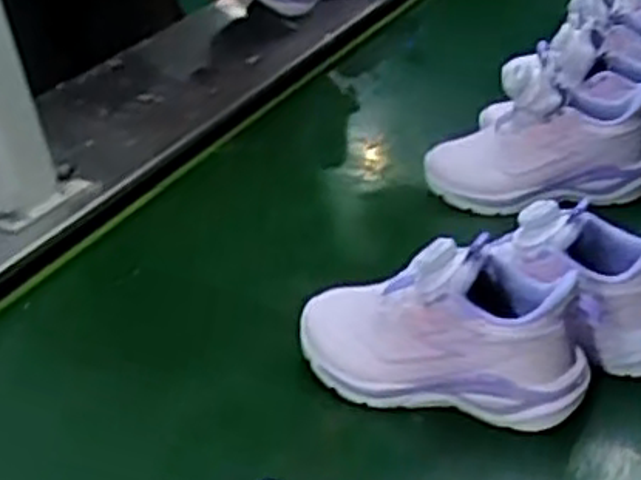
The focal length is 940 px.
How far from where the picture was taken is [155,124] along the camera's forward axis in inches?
41.74

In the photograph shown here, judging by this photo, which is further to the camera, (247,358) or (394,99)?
(394,99)

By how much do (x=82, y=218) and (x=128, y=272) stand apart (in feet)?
0.404

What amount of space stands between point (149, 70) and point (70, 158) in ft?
0.895

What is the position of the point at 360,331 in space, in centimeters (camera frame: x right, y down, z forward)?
(2.9, 6.0, 63.6)

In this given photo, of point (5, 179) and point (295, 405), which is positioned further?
point (5, 179)

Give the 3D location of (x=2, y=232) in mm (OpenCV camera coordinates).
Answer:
(-267, -8, 883)

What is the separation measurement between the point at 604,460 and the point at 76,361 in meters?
0.394

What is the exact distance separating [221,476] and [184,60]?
2.168 ft

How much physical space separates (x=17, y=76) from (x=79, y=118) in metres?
0.252

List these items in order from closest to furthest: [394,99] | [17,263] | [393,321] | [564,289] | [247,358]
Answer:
[564,289], [393,321], [247,358], [17,263], [394,99]

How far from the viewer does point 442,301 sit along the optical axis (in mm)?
586

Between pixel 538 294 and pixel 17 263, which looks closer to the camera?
pixel 538 294

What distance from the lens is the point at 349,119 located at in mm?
1096

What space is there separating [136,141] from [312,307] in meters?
0.413

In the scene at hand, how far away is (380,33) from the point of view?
136.0 cm

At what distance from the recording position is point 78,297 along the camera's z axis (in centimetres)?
80.9

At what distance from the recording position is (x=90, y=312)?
785 mm

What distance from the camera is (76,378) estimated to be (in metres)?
0.728

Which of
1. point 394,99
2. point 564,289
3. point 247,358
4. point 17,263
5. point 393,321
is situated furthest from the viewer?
point 394,99

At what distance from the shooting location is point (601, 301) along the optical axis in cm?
59.2

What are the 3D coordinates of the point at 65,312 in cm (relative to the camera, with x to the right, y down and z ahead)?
(-19.5, 5.6, 79.9)

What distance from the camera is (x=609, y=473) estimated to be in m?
0.554
